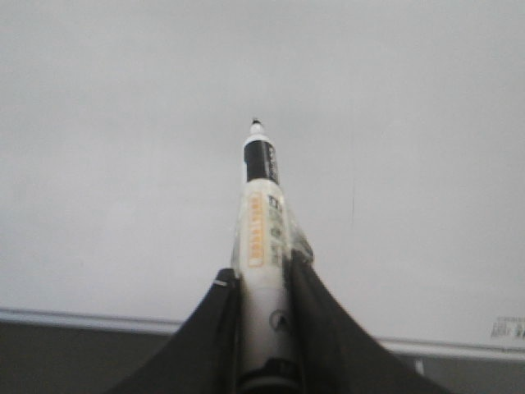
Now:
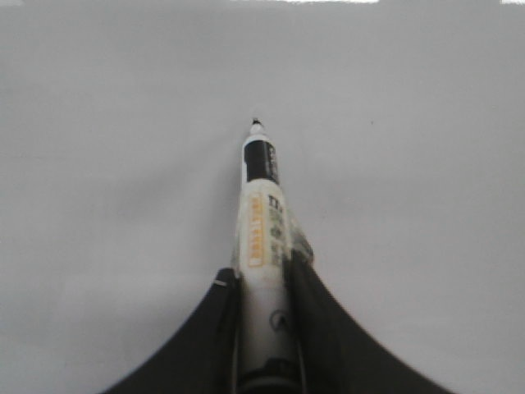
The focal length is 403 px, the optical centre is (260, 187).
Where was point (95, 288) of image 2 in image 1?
[187, 124]
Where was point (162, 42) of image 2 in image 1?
out of view
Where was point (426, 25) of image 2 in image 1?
out of view
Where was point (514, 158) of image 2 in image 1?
[498, 31]
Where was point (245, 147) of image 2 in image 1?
moved
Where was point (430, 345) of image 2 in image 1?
[427, 186]
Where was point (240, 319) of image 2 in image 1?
on the gripper
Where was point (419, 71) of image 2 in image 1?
out of view
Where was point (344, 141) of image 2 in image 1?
[375, 12]
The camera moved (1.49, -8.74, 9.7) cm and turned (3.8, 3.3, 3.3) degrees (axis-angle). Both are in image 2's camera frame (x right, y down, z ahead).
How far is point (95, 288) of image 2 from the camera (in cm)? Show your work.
In image 1: (187, 124)
Lens distortion: small
With the camera's turn undone = (187, 124) rotated by (-3.8, -3.3, -3.3) degrees = (161, 156)
Shift in y = 156 - 288 = -132 px
Pixels from centre = 156 - 187 = -31 px
Depth = (focal length * move down - pixels from centre * move ahead) / shift = (403 * (-8.74) - (-31) * 9.7) / (-132) = (-3522.22 - (-300.7)) / (-132) = -3221.52 / (-132) = 24.4 cm
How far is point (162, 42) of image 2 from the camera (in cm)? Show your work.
In image 1: out of view, so can't triangulate
Depth ~ 19.3 cm
